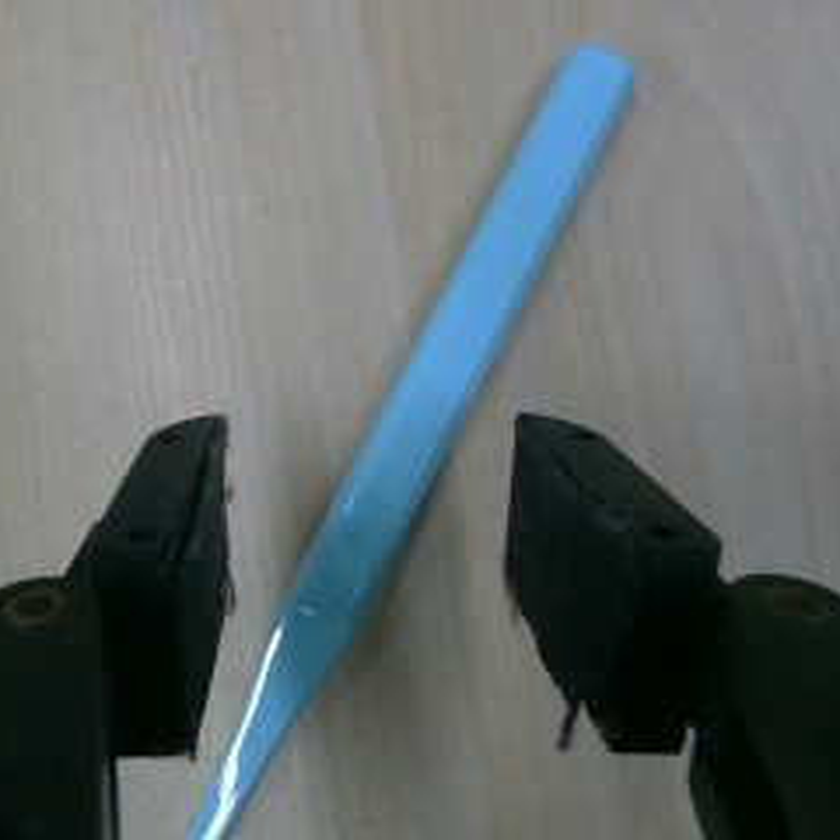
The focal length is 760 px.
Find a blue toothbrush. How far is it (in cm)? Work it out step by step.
Pixel: (379, 495)
Endpoints: (372, 431), (438, 464)
Span in the image = √((438 − 372)² + (464 − 431)²) = 74 px
Real span ≈ 1.2 cm
Depth = focal length × real span / span in the image = 760 × 1.2 / 74 = 12.3 cm
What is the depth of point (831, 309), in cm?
12.3
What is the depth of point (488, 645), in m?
0.123
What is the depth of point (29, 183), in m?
0.141
